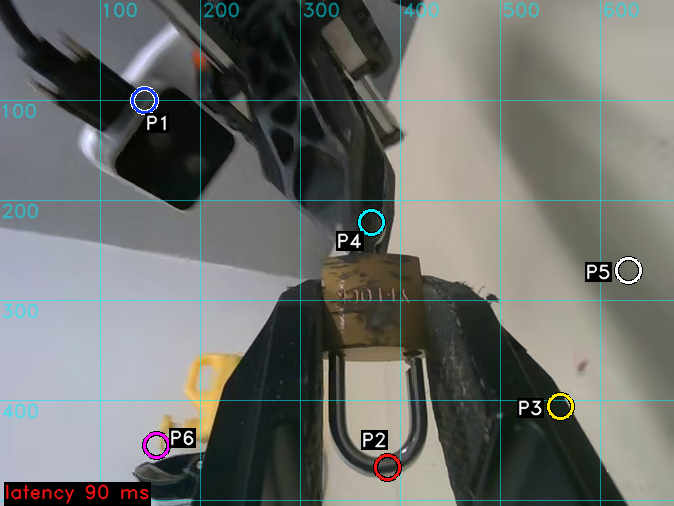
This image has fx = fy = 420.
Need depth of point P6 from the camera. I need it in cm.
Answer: 62.6 centimeters
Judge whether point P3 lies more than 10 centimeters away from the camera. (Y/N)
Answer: N
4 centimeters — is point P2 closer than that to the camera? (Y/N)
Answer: N
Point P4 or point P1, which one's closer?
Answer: Point P4
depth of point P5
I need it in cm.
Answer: 15.2 centimeters
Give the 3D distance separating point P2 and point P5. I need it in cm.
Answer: 12.5 centimeters
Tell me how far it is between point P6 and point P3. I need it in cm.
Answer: 69.7 centimeters
